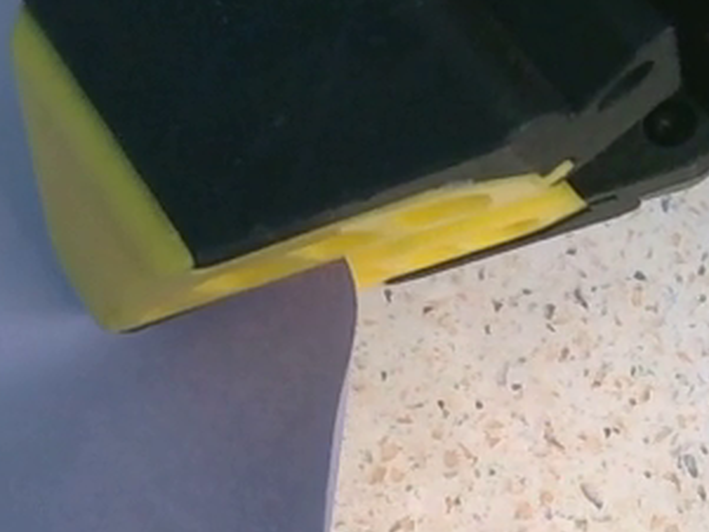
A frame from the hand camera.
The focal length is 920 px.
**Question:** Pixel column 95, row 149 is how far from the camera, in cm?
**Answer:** ~9 centimeters

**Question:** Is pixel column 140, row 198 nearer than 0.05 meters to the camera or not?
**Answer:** no

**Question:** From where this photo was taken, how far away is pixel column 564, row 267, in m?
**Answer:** ~0.21 meters

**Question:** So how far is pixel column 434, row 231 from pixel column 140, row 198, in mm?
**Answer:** ~42 millimeters

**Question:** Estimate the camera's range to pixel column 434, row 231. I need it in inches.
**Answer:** ~5 inches

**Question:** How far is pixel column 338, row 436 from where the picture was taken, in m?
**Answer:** ~0.18 meters

